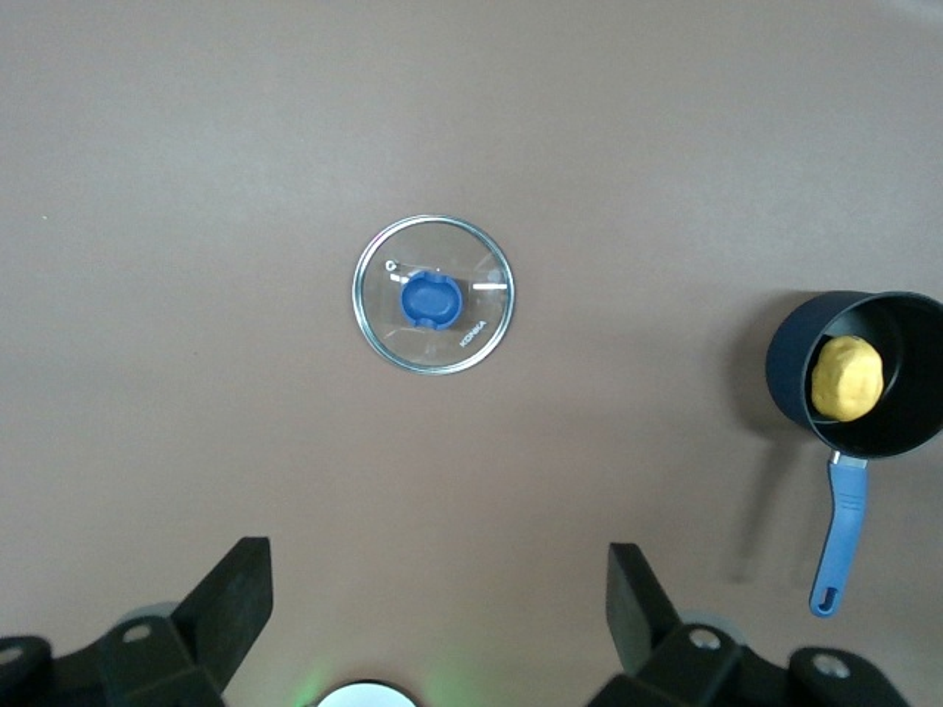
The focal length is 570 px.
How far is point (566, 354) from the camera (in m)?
0.632
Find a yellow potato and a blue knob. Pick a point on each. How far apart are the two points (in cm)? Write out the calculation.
Yellow potato: pixel (846, 374), depth ~ 56.5 cm
Blue knob: pixel (430, 298), depth ~ 55.9 cm
Offset in the image plane ~ 42.0 cm
Depth offset = 56.5 - 55.9 = 0.6 cm
Total distance = sqrt(offset in the image plane**2 + depth offset**2) = sqrt(42.0**2 + 0.6**2) = 42.0 cm
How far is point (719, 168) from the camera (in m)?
0.597
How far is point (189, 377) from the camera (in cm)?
63.2
